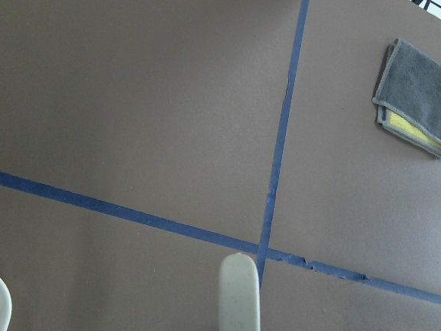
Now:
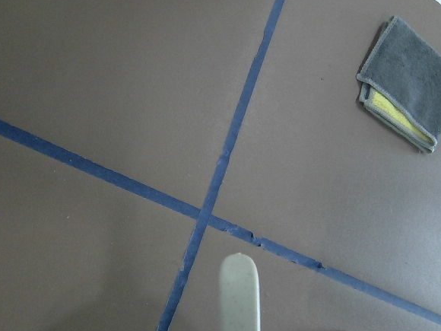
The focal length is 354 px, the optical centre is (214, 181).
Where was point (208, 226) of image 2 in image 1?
[267, 258]
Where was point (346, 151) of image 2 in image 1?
[372, 171]
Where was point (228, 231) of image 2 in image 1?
[284, 260]
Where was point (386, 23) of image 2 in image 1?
[392, 46]
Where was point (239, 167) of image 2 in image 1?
[285, 202]
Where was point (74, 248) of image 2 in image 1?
[163, 296]
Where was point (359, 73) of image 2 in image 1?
[374, 97]
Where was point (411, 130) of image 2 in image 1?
[427, 141]
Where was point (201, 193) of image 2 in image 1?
[256, 231]
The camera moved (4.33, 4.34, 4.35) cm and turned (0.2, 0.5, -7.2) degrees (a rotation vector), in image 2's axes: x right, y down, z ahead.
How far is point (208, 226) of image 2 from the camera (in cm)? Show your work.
Same point in image 1: (267, 258)
Lens distortion: small
With the camera's turn undone = (267, 258) rotated by (-0.2, -0.5, 7.2) degrees = (254, 265)
Disparity in x = 254 - 208 = 46 px
Pixels from centre = 254 - 214 = 40 px
Depth = (focal length * move right - pixels from centre * move ahead) / disparity = (354 * 4.33 - 40 * 4.35) / 46 = (1532.82 - 174) / 46 = 1358.82 / 46 = 29.5 cm
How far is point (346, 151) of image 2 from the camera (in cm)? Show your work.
Same point in image 1: (372, 171)
Lens distortion: small
With the camera's turn undone = (372, 171) rotated by (-0.2, -0.5, 7.2) degrees = (368, 192)
Disparity in y = 192 - 151 = 41 px
Pixels from centre = 192 - 181 = 11 px
Depth = (focal length * move down - pixels from centre * move ahead) / disparity = (354 * 4.34 - 11 * 4.35) / 41 = (1536.36 - 47.85) / 41 = 1488.51 / 41 = 36.3 cm
